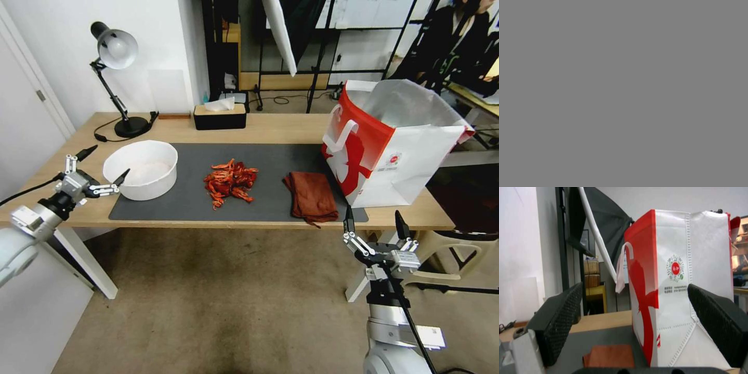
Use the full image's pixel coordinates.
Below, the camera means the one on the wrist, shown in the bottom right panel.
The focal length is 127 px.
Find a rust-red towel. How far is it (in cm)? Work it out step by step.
Position in the image: (610, 356)
Edges: (583, 356), (633, 356)
Span in the image = 633 - 583 = 50 px
Actual span: about 15.1 cm
Depth = focal length * actual span / span in the image = 127 * 15.1 / 50 = 38.4 cm
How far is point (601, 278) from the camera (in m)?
2.960
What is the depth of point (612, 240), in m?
1.071
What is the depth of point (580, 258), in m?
1.415
